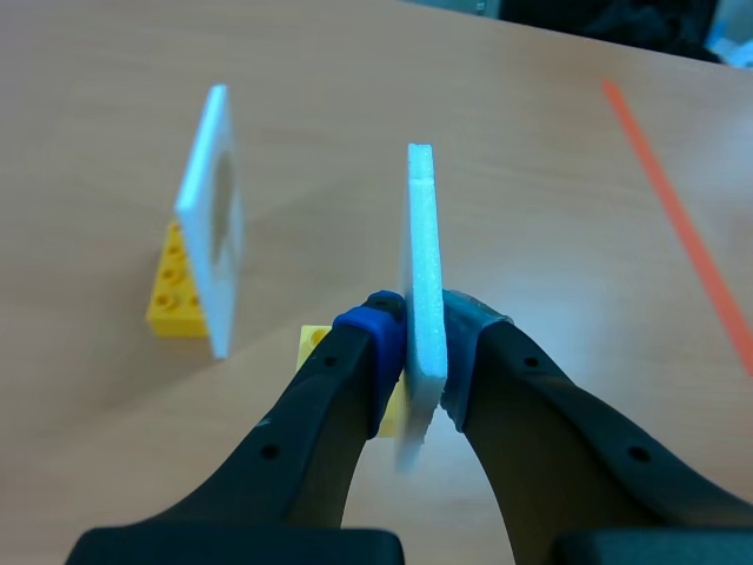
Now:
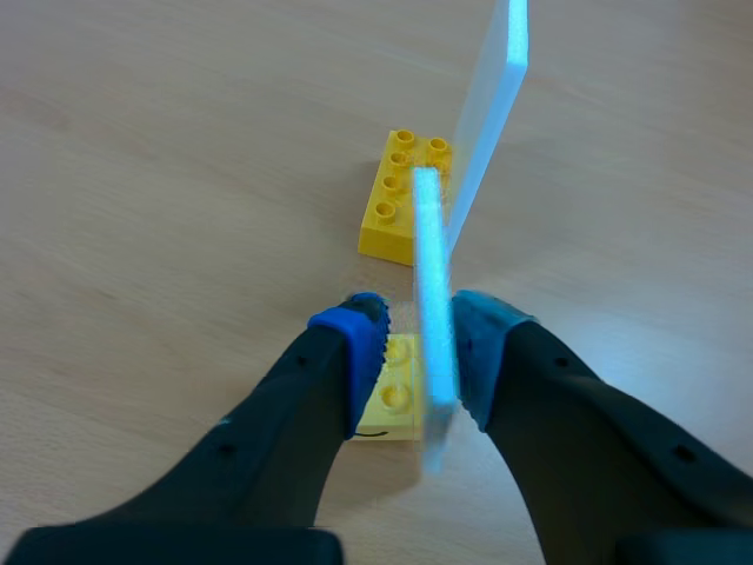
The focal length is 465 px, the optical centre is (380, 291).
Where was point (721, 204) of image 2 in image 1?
[469, 213]
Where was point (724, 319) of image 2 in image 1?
hidden
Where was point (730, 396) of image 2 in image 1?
hidden
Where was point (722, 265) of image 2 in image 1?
[468, 264]
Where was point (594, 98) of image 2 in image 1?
[365, 140]
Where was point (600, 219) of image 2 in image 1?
[369, 247]
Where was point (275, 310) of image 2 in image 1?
[95, 386]
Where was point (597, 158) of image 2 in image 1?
[367, 194]
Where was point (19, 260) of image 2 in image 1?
out of view
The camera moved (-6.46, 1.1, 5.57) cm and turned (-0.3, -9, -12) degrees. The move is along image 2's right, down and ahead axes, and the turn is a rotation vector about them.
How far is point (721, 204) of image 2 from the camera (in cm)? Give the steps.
In image 1: (469, 213)
Lens distortion: small
Without the rotation = (469, 213) rotated by (0.3, 9, 12) degrees = (563, 236)
Parallax in x = 563 - 721 = -158 px
Pixels from centre = 563 - 380 = 183 px
Depth = (focal length * move right - pixels from centre * move ahead) / parallax = (465 * (-6.46) - 183 * 5.57) / (-158) = (-3003.9 - 1019.31) / (-158) = -4023.21 / (-158) = 25.5 cm
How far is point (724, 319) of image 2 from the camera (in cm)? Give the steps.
In image 1: hidden, so can't triangulate
Estimated depth: about 20.8 cm
